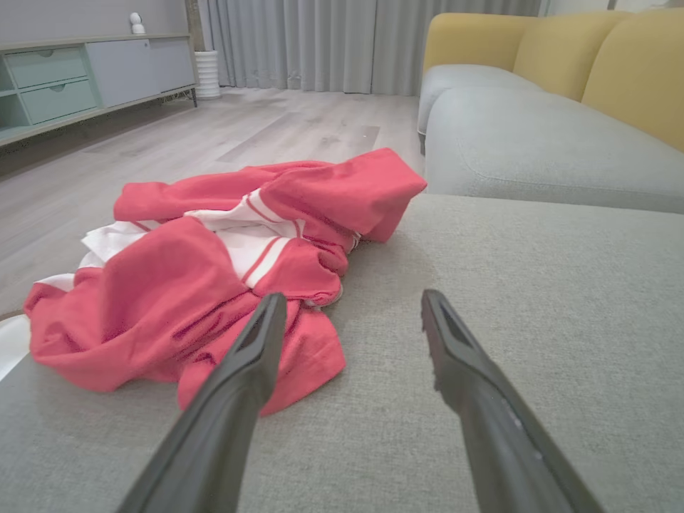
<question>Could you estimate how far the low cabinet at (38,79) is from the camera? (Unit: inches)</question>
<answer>63.0 in</answer>
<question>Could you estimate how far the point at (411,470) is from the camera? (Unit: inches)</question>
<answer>6.6 in</answer>
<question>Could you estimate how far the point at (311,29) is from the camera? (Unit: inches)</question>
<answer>135.6 in</answer>
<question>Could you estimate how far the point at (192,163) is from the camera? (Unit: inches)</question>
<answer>67.6 in</answer>
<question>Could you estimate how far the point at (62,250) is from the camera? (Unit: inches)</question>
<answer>41.5 in</answer>
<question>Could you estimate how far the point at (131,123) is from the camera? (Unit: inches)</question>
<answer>93.7 in</answer>
